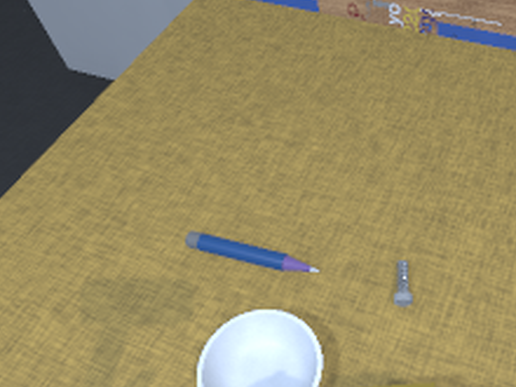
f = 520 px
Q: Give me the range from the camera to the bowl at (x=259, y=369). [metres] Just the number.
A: 0.327
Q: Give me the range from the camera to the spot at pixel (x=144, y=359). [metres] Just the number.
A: 0.353
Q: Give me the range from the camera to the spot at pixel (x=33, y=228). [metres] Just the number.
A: 0.446
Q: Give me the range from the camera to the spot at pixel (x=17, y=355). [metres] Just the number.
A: 0.375
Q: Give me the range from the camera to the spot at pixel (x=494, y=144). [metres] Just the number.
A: 0.411
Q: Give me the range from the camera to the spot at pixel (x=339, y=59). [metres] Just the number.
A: 0.515
